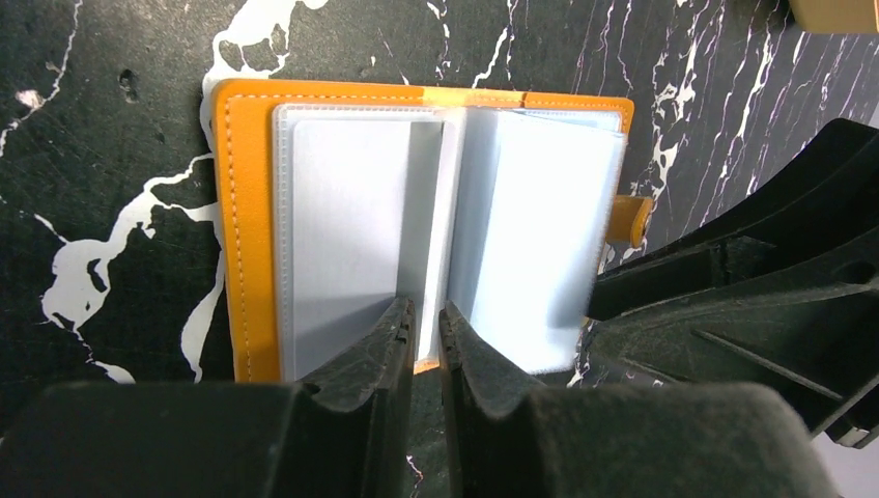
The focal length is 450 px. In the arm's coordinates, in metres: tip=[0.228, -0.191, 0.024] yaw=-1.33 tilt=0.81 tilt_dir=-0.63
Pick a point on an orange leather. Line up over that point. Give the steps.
Orange leather: pixel (246, 98)
Spot straight below the gripper: (421, 304)
Offset right in the image: about -0.047 m
Offset up in the image: about 0.067 m
Image right, in the arm's axes = (cos(yaw), sin(yaw)) = (cos(-1.33), sin(-1.33)) = (0.238, -0.971)
Image up, in the arm's axes = (-sin(yaw), cos(yaw)) = (0.971, 0.238)
Move = offset right * image right + offset up * image up = -0.047 * (0.238, -0.971) + 0.067 * (0.971, 0.238) = (0.054, 0.062) m
New position = tip + move = (0.228, -0.191) + (0.054, 0.062) = (0.282, -0.129) m
Distance to move = sqrt(0.054^2 + 0.062^2) = 0.082 m
Lined up before moving (within 0.02 m)? 0.082 >= 0.02, so no
